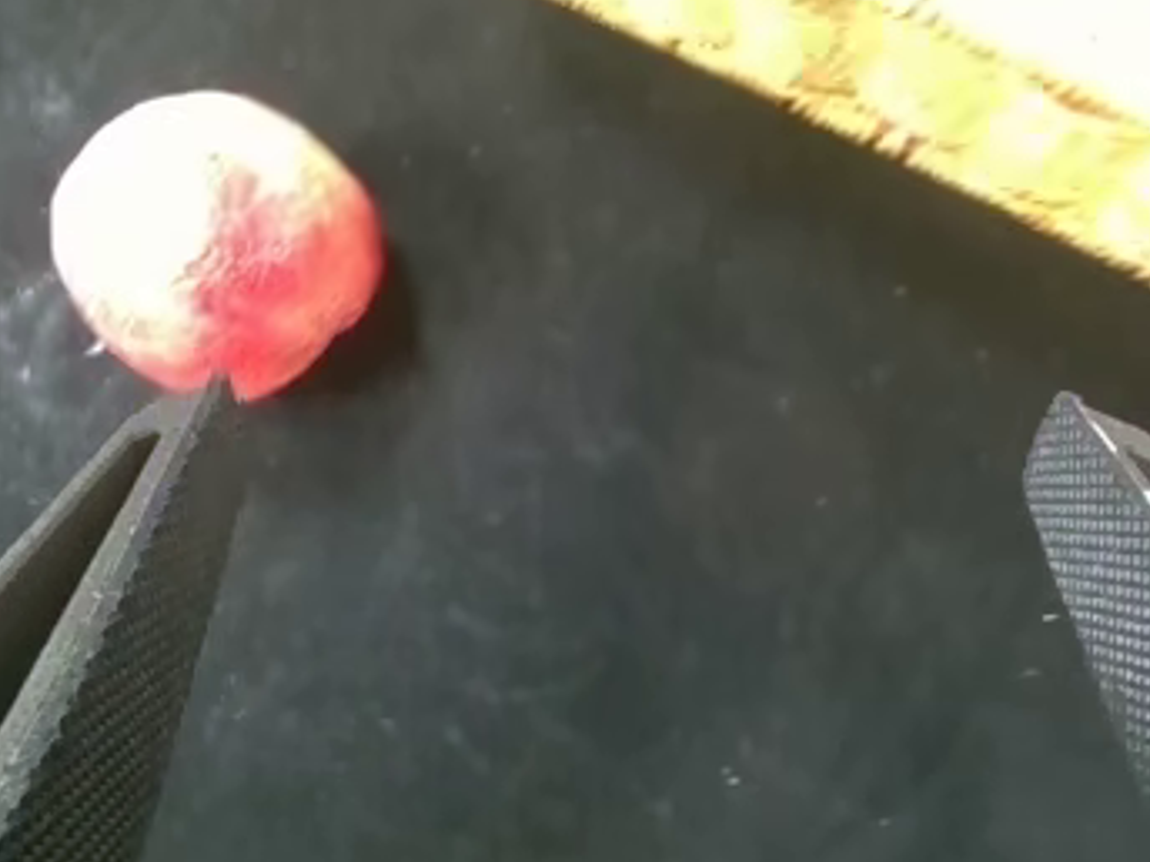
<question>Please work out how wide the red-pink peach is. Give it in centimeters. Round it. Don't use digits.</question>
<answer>seven centimetres</answer>
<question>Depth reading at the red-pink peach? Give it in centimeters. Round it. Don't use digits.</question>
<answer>twenty-two centimetres</answer>
